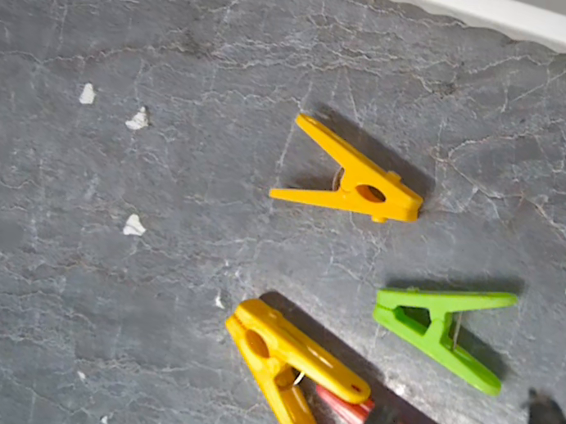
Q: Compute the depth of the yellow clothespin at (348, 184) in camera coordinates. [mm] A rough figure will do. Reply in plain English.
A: Measured from the camera, the yellow clothespin at (348, 184) is 197 mm away.
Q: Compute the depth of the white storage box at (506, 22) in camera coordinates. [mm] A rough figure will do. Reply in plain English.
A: Measured from the camera, the white storage box at (506, 22) is 117 mm away.
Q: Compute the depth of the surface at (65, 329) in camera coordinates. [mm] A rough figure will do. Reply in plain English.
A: Measured from the camera, the surface at (65, 329) is 277 mm away.
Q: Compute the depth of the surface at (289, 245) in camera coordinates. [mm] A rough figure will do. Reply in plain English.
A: Measured from the camera, the surface at (289, 245) is 223 mm away.
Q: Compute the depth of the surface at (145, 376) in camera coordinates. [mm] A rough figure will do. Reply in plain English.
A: Measured from the camera, the surface at (145, 376) is 255 mm away.
